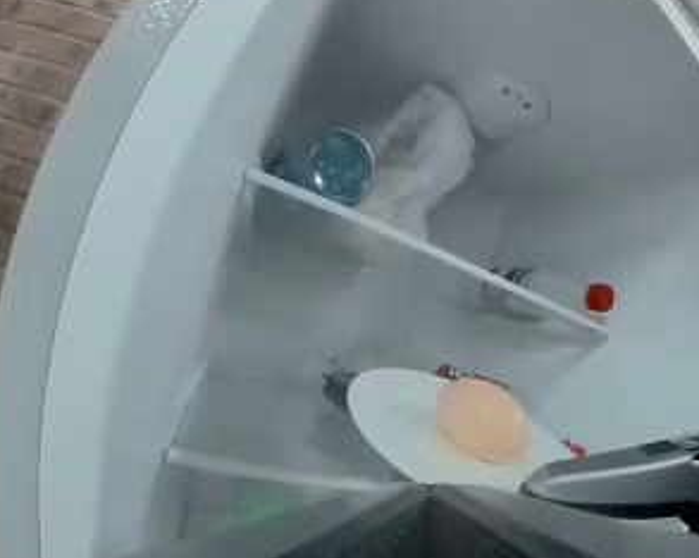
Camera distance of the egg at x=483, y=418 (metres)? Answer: 0.167 metres.
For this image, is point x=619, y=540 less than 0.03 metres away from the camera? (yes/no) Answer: No.
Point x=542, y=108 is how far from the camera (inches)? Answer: 13.4 inches.
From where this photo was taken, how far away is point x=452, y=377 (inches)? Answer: 14.6 inches.
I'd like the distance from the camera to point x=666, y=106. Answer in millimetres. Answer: 249 millimetres.
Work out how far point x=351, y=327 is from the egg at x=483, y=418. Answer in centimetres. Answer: 39.6 centimetres.
